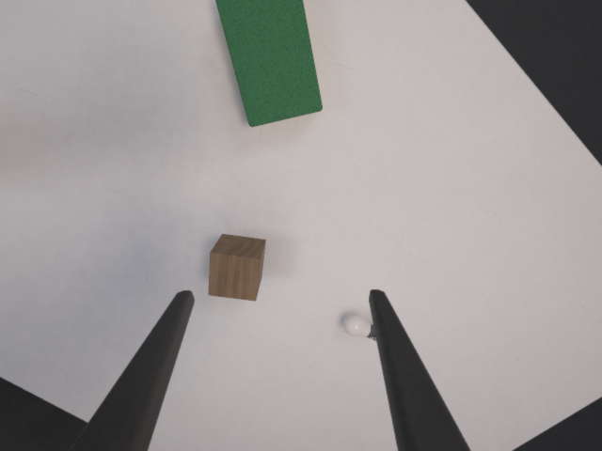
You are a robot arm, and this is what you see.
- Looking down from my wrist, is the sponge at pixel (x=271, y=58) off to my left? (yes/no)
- yes
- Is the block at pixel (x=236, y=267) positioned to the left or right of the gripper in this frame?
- left
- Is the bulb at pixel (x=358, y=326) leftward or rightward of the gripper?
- right
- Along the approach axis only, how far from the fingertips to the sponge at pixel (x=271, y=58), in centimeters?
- 20.7 centimeters
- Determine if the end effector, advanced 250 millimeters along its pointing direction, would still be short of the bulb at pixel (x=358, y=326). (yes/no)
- no
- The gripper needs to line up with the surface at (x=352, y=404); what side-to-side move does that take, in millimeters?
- right: 81 millimeters
